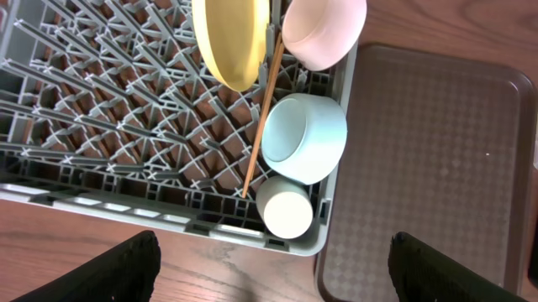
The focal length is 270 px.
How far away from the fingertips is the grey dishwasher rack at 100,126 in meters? Looks like 0.410 m.
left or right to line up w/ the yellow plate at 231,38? I'd say left.
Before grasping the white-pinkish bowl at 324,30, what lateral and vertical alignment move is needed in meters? 0.063 m to the right and 0.059 m up in the gripper's frame.
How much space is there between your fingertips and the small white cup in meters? Approximately 0.226 m.
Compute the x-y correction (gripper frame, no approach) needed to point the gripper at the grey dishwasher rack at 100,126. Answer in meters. To center the grey dishwasher rack at 100,126 on the tool axis, the gripper moves 0.257 m to the left and 0.073 m down.
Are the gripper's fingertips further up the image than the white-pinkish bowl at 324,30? No.
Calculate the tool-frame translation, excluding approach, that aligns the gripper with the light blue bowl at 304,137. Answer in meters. The sideways and vertical offset from the gripper's axis to the light blue bowl at 304,137 is 0.037 m to the right and 0.048 m down.
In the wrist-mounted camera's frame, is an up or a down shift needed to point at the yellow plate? Up, in its own frame.
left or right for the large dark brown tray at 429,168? The large dark brown tray? right.
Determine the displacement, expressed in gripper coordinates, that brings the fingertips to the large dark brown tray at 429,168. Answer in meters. In the tool frame, the offset from the fingertips to the large dark brown tray at 429,168 is 0.247 m to the right, 0.138 m down and 0.299 m forward.
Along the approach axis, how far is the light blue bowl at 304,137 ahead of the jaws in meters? About 0.208 m along the axis.
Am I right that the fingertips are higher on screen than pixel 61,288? Yes.
